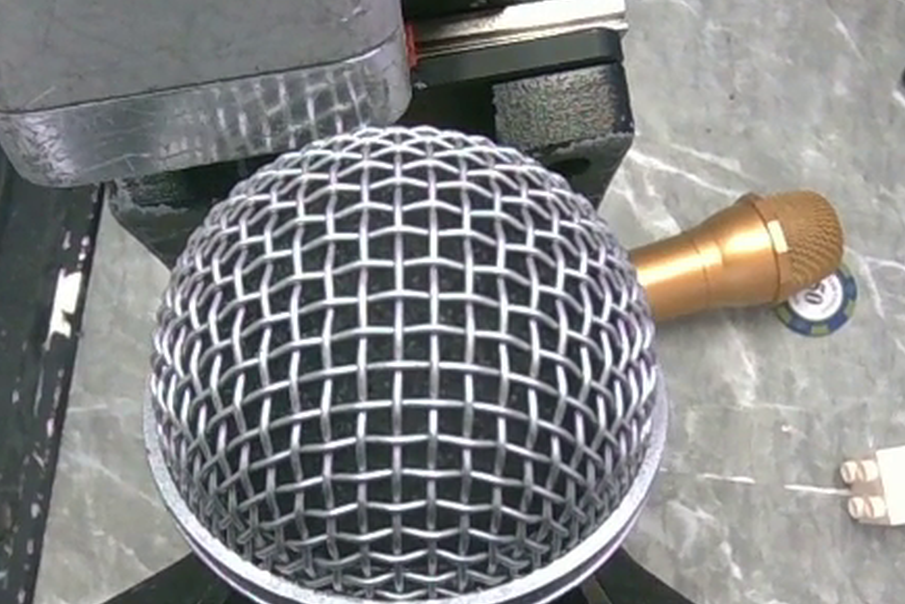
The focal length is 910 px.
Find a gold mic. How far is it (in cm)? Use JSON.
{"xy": [760, 253], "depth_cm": 37.8}
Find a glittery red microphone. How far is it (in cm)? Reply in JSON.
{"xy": [404, 436], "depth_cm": 7.1}
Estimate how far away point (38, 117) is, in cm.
8.3
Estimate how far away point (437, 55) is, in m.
0.13
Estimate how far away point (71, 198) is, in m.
0.42
